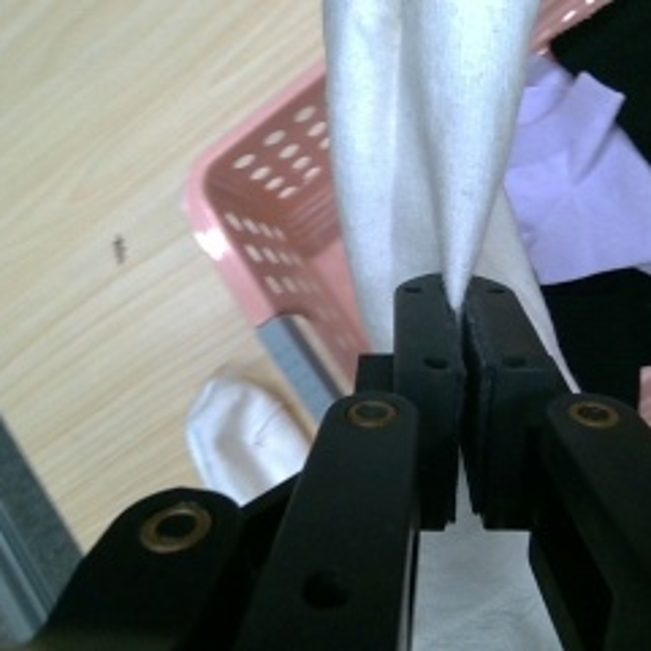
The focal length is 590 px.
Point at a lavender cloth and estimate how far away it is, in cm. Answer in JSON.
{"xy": [603, 221], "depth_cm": 26.7}
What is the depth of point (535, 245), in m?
0.27
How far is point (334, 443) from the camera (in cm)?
7.0
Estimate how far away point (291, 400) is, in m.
0.30
